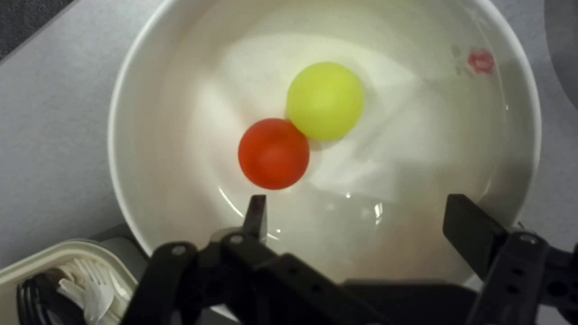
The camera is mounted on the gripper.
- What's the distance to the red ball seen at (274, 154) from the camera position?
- 17.3 centimetres
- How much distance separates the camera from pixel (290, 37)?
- 17.7 centimetres
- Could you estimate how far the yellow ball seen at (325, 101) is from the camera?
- 16.9 centimetres
